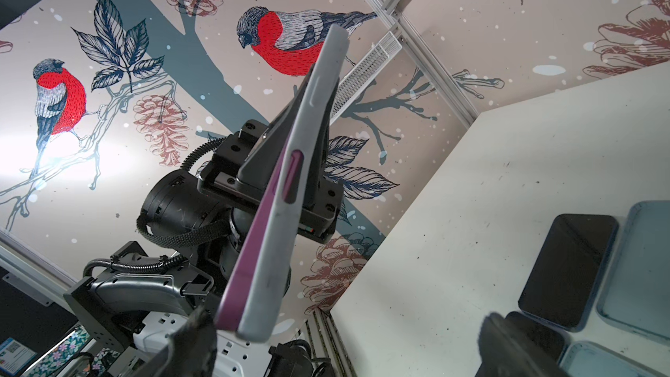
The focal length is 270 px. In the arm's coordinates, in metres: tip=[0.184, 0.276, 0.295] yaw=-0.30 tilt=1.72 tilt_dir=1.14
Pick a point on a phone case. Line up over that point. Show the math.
Phone case: pixel (664, 282)
Spot straight below the gripper: (348, 325)
Gap right in the picture ≈ 0.168 m
Gap up in the picture ≈ 0.146 m
Picture right, in the arm's axes = (cos(yaw), sin(yaw)) = (cos(-0.30), sin(-0.30)) = (0.955, -0.296)
Picture up, in the arm's axes = (-sin(yaw), cos(yaw)) = (0.296, 0.955)
Move = gap right × picture right + gap up × picture up = 0.168 × (0.955, -0.296) + 0.146 × (0.296, 0.955) = (0.204, 0.090) m
New position = tip + move = (0.184, 0.276) + (0.204, 0.090) = (0.388, 0.366) m
Length of the move = √(0.204² + 0.090²) = 0.223 m
Lined up to begin with (within 0.02 m)? 0.223 ≥ 0.02, so no
